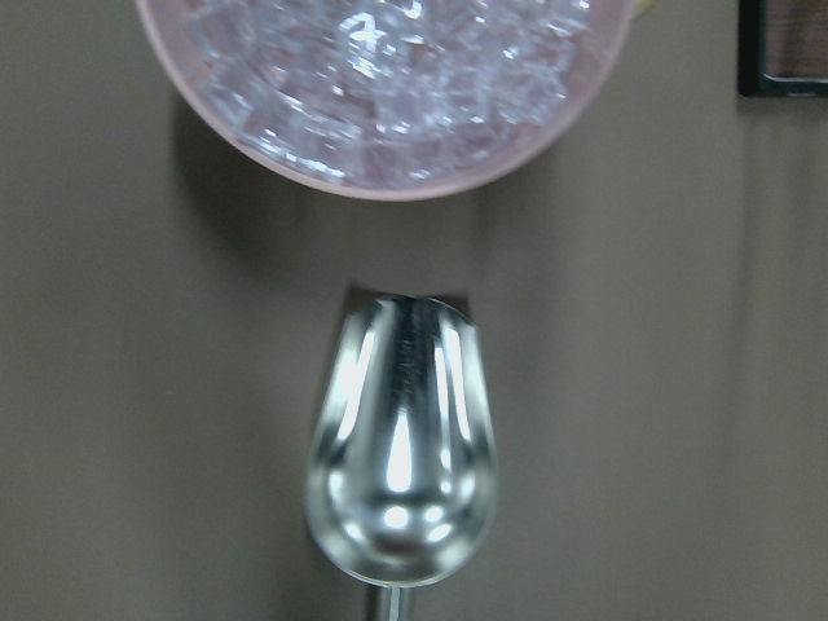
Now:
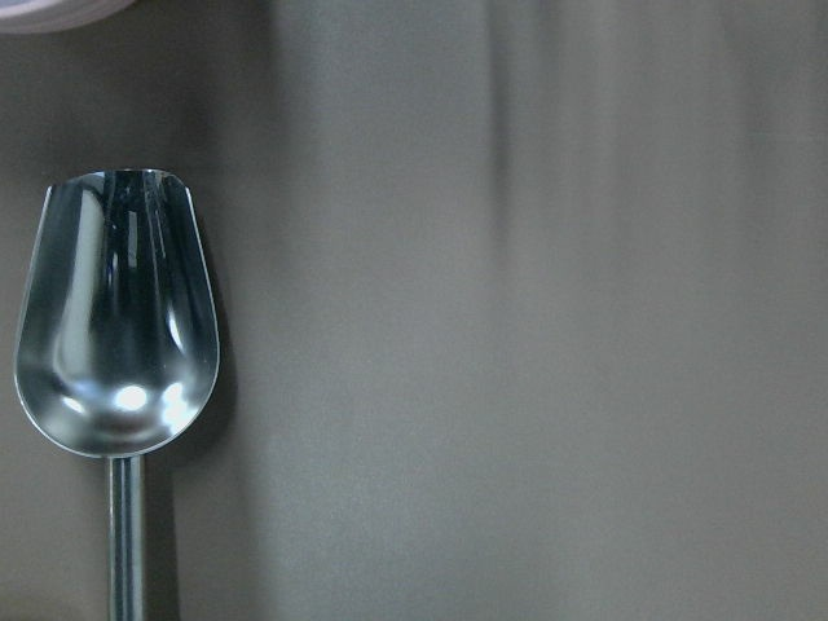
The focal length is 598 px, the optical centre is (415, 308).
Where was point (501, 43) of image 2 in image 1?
[800, 219]
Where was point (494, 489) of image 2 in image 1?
out of view
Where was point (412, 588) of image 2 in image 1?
out of view
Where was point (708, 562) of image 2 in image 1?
out of view
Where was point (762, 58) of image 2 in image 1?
out of view
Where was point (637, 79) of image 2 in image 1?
out of view
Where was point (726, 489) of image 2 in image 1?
out of view
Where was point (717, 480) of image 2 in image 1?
out of view
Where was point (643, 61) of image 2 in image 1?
out of view
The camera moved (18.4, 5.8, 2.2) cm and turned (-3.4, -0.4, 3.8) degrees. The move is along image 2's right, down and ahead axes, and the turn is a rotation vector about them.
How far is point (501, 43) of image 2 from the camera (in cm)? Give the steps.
In image 1: (800, 219)
Lens distortion: small
Without the rotation = (800, 219) rotated by (3.4, 0.4, -3.8) degrees = (803, 156)
Parallax in x = 803 − 501 = 302 px
Pixels from centre = 803 − 415 = 388 px
Depth = (focal length × move right − pixels from centre × move ahead) / parallax = (598 × 18.4 − 388 × 2.2) / 302 = (11003.2 − 853.6) / 302 = 10149.6 / 302 = 33.6 cm
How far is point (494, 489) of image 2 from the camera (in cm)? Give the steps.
In image 1: out of view, so can't triangulate
Estimated depth ≈ 36.5 cm
